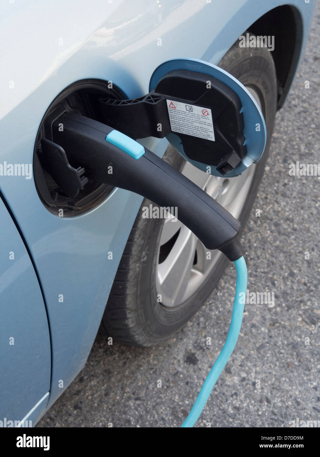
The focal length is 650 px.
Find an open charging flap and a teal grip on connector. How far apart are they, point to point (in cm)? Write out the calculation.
Open charging flap: at (195, 116), depth ≈ 74.4 cm
Teal grip on connector: at (125, 144), depth ≈ 71.0 cm
Difference across the image ≈ 8.6 cm
Depth difference = 74.4 - 71.0 = 3.4 cm
Straight-line distance = √(difference across the image² + depth difference²) = √(8.6² + 3.4²) = 9.2 cm
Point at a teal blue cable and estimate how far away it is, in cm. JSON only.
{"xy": [225, 348], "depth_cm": 82.5}
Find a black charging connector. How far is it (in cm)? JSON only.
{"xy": [133, 176], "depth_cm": 72.1}
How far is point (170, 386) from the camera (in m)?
1.172
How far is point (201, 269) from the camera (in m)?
1.227
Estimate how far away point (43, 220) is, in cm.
71.2
